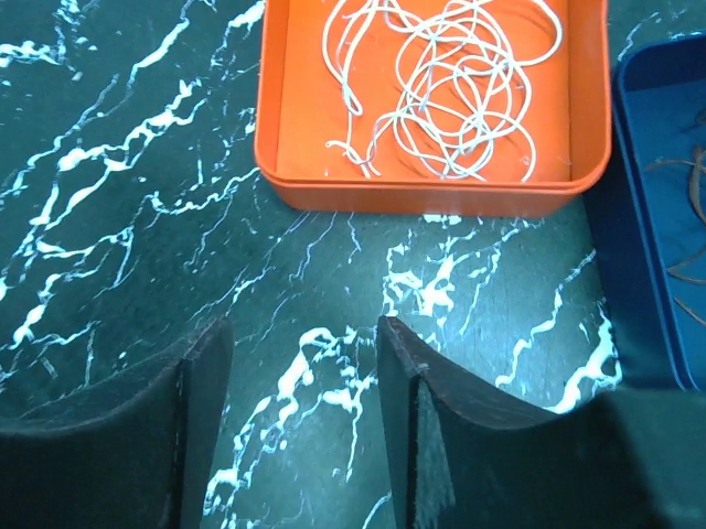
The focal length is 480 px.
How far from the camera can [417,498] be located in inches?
3.50

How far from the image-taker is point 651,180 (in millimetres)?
295

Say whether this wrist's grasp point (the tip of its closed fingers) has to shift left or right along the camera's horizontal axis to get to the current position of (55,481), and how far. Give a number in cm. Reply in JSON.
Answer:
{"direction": "left", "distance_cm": 1.7}

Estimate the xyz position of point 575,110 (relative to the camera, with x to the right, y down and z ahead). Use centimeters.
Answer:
(13.2, -9.2, 29.2)

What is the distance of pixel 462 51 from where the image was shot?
0.315 m

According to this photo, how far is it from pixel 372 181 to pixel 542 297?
127 millimetres

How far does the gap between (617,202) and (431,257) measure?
0.103 metres

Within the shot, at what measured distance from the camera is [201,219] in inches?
12.35

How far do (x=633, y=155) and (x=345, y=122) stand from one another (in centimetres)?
16.5

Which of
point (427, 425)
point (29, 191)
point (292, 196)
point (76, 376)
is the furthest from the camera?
point (29, 191)

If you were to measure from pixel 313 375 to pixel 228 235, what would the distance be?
0.348 feet

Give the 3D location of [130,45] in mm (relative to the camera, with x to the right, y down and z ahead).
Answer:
(-161, -159, 337)

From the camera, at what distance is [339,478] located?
283mm

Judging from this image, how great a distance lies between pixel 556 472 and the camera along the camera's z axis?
4.5cm

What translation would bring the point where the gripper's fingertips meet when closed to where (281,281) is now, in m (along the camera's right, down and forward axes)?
(-0.029, -0.008, 0.155)

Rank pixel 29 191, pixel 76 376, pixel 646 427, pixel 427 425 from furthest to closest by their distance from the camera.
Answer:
pixel 29 191 → pixel 76 376 → pixel 427 425 → pixel 646 427

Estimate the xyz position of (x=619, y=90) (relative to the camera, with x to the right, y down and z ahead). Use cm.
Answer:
(13.3, -8.7, 24.6)

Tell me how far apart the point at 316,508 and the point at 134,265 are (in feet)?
0.636

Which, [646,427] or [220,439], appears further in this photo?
[220,439]

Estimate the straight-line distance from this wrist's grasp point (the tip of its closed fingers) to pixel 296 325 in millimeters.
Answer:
153

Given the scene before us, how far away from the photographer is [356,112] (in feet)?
1.010

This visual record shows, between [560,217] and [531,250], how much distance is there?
0.027 metres

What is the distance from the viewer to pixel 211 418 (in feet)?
0.396

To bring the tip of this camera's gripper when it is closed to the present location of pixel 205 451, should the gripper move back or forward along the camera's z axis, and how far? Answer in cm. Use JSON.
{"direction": "back", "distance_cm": 3.2}

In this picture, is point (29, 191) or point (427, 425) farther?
point (29, 191)

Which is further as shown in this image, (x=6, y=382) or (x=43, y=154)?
(x=43, y=154)

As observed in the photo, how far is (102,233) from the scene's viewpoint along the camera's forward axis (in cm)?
31.7
